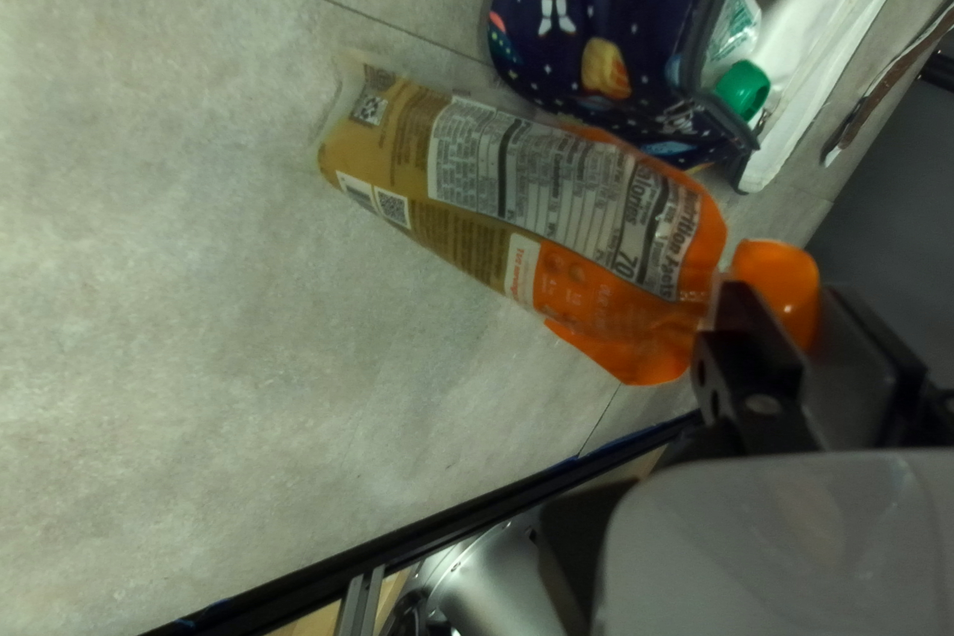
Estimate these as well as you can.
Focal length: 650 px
- object width the orange pouch (millimetres): 54
